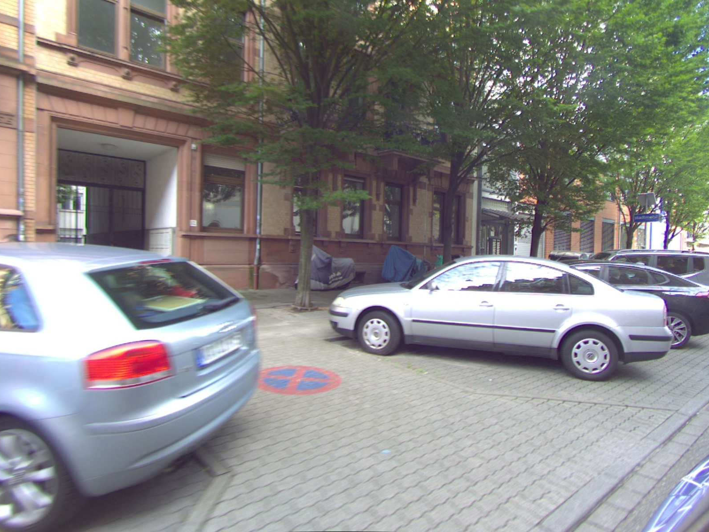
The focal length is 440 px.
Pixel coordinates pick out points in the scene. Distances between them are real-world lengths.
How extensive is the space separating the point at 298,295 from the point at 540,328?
212 inches

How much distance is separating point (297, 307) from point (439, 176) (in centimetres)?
1071

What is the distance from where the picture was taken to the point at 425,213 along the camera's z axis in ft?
57.0

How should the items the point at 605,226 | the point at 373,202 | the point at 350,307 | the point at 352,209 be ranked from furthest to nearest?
1. the point at 605,226
2. the point at 352,209
3. the point at 373,202
4. the point at 350,307

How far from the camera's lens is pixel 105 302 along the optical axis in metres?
2.28

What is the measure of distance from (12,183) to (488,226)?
18.3 metres

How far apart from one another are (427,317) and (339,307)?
4.29 feet

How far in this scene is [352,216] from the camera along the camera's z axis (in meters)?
19.5

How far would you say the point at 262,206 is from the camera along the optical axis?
12.6 m

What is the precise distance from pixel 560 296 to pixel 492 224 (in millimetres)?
16413

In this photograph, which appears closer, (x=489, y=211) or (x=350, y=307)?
(x=350, y=307)

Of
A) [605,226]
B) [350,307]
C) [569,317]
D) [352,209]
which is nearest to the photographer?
[569,317]

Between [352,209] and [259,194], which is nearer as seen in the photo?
[259,194]

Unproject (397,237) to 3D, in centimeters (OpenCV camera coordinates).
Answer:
(162, -103, 1665)

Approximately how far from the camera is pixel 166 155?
12.2 meters

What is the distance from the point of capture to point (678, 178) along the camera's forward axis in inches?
879

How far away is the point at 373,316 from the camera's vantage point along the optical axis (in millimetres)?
6302

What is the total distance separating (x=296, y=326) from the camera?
7.57 metres

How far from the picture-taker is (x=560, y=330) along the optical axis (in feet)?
18.4

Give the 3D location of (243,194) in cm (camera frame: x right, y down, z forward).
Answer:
(-319, -196, 1251)

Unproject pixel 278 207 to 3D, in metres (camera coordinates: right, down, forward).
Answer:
(-2.24, -1.65, 12.86)

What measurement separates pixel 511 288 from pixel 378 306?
191 centimetres
